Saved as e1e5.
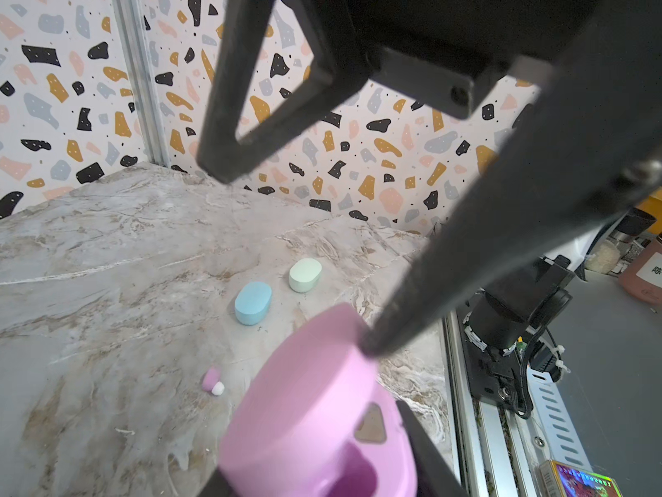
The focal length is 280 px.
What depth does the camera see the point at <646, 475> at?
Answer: It's 28.7 centimeters away.
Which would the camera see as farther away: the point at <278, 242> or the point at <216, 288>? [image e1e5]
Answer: Looks like the point at <278, 242>.
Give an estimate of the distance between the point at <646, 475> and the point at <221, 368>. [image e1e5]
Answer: About 47.5 centimeters.
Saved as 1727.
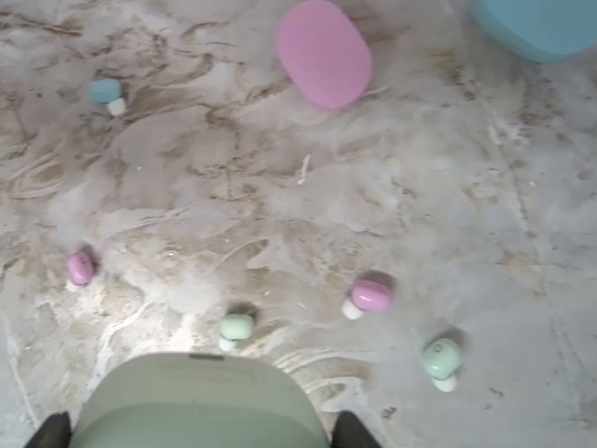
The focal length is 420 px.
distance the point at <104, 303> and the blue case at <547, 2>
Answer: I'd say 30.2 centimeters.
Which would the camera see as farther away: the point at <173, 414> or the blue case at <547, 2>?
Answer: My answer is the blue case at <547, 2>.
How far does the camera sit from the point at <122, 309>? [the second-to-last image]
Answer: Roughly 34.6 centimeters.
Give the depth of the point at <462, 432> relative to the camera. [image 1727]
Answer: Looks like 27.3 centimeters.
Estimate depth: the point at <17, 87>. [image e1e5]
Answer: Approximately 45.3 centimeters.
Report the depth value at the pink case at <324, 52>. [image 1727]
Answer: Close to 23.3 centimeters.
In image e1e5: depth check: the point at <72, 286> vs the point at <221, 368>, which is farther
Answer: The point at <72, 286> is further away.
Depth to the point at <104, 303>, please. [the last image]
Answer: The depth is 27.8 centimeters.
